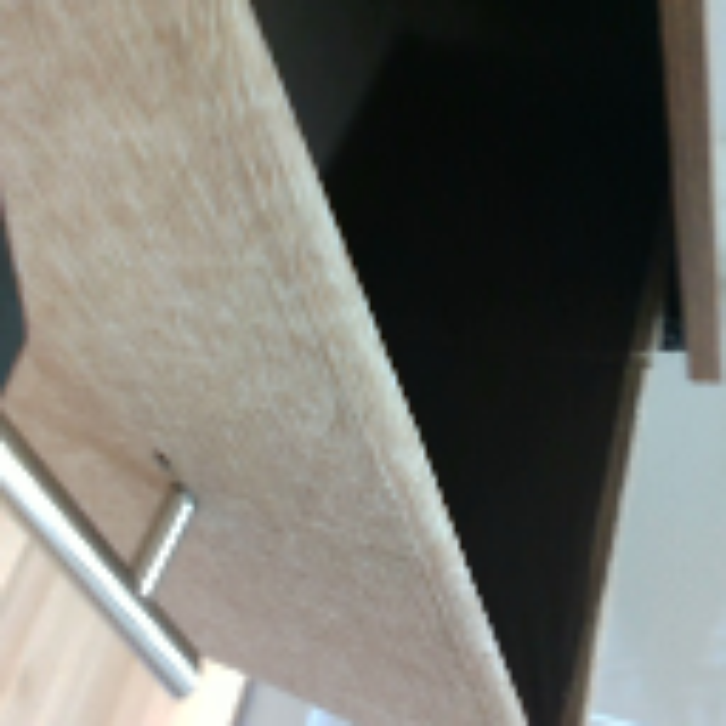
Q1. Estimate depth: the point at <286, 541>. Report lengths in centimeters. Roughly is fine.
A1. ~21 cm

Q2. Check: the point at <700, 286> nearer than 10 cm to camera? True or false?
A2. False

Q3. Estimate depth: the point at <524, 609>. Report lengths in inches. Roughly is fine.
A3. ~11 in

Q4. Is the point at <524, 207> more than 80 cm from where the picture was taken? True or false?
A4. False

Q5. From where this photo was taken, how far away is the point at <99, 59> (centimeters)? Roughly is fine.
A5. ~11 cm

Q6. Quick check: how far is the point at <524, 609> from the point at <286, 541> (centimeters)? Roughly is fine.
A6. ~13 cm

